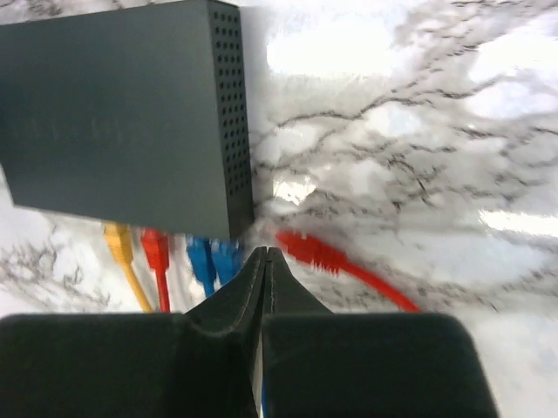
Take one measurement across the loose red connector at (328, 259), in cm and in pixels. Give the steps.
Real size ≈ 7.4 cm
Edge pixels: (276, 233), (414, 302)
Apparent size = √((414 - 276)² + (302 - 233)²) = 154 px
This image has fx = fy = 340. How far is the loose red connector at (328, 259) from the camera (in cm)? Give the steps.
Depth = focal length · real size / apparent size = 340 · 7.4 / 154 = 16.3 cm
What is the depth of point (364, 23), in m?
0.127
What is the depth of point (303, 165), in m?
0.157
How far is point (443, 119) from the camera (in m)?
0.128
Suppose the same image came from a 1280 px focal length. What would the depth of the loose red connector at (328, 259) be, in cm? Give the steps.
Depth = focal length · real size / apparent size = 1280 · 7.4 / 154 = 61.5 cm
